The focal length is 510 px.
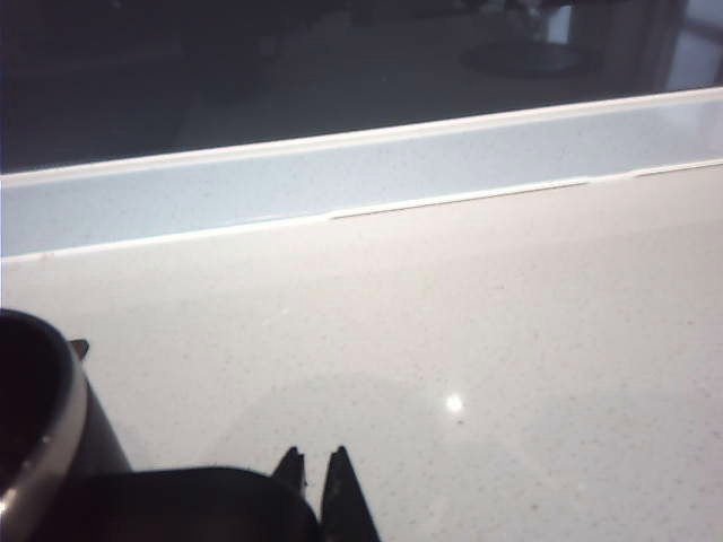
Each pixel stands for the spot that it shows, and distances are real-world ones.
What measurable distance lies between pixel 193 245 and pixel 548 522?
0.28 meters

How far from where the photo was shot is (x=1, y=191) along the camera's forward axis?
330mm

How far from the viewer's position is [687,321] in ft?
0.84

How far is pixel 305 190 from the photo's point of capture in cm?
35.9

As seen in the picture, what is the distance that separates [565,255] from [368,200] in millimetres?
139

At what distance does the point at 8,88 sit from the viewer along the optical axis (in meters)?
0.31

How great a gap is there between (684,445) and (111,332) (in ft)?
0.90

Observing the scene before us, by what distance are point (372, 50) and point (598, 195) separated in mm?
191

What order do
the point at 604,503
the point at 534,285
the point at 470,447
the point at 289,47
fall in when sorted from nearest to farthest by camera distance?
the point at 604,503
the point at 470,447
the point at 534,285
the point at 289,47

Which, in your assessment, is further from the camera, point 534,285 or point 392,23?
point 392,23

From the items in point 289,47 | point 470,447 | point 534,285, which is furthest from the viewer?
point 289,47

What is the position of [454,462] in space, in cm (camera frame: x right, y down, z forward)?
(3.3, 7.4, 19.7)

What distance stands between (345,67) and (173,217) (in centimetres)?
15.4

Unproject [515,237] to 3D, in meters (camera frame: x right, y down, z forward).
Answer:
(0.096, -0.021, 0.335)

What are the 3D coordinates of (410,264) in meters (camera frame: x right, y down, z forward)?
(0.026, -0.003, 0.316)

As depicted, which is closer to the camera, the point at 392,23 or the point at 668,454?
the point at 668,454

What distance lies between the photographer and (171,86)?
0.33 metres

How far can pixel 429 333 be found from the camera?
261 millimetres

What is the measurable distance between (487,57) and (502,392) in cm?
23.2

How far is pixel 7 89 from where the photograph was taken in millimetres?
312

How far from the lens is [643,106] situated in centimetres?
36.7

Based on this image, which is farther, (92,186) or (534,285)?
(92,186)

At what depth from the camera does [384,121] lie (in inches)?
14.14
